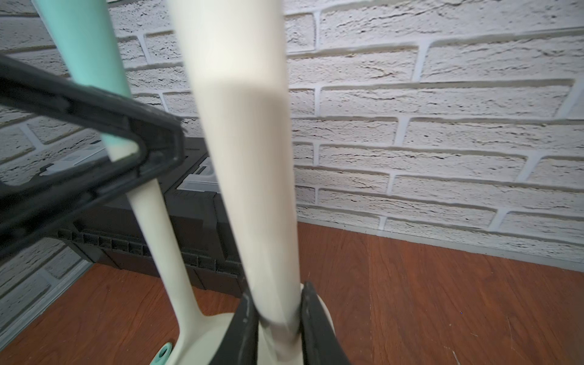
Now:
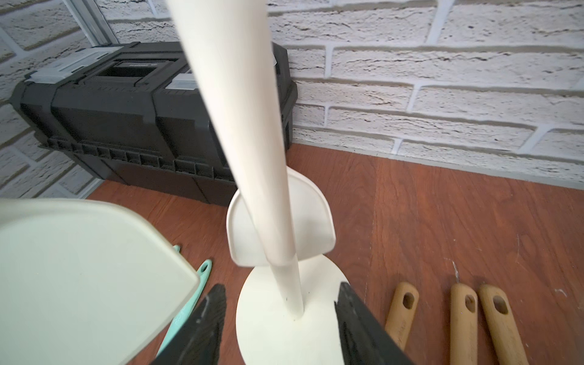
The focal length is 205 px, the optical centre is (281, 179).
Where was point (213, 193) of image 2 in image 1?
[212, 283]
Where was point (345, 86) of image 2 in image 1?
[332, 173]
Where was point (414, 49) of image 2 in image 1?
[385, 148]
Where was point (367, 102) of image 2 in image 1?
[352, 186]
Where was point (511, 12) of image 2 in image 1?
[453, 128]
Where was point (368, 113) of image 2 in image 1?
[354, 195]
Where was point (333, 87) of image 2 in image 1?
[321, 173]
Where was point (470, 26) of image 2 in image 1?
[425, 135]
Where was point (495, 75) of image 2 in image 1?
[453, 169]
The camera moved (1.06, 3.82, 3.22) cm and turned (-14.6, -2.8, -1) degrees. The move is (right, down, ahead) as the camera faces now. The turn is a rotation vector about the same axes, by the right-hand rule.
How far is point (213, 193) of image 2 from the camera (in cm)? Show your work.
Match in image 1: (212, 283)
Lens distortion: small, but non-square pixels can throw off triangulation
Estimated depth ≈ 31.5 cm
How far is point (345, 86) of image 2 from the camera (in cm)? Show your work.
Match in image 1: (332, 173)
Lens distortion: small, but non-square pixels can throw off triangulation
Estimated depth ≈ 35.1 cm
